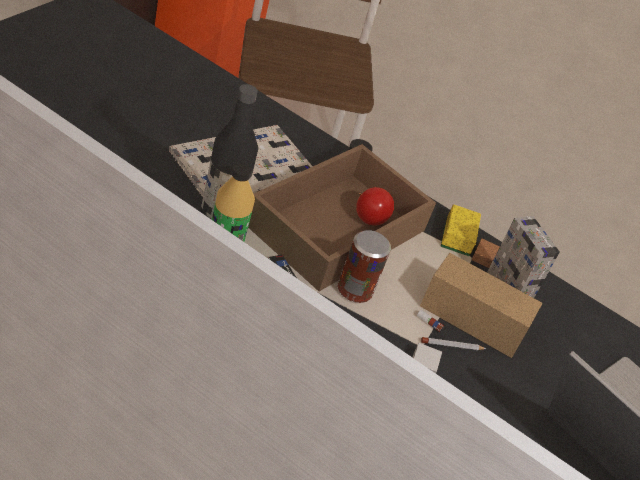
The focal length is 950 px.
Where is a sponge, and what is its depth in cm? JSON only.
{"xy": [461, 230], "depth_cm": 182.0}
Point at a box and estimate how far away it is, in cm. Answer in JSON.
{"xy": [480, 304], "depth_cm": 163.1}
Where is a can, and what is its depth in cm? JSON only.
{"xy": [364, 266], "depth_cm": 160.5}
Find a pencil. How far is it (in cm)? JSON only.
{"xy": [451, 343], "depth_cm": 163.9}
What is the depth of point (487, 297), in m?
1.64
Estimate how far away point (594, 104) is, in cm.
428.1
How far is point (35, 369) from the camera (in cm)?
148.7
